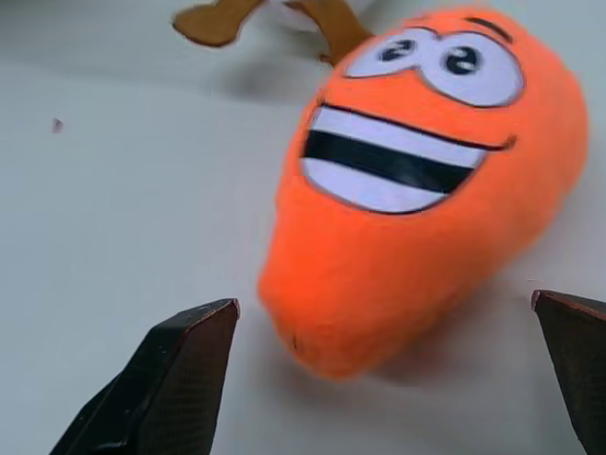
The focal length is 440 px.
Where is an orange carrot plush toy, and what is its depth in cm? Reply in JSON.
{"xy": [440, 145], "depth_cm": 9.5}
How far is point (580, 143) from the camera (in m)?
0.108
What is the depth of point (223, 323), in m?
0.090
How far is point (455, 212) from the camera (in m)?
0.091
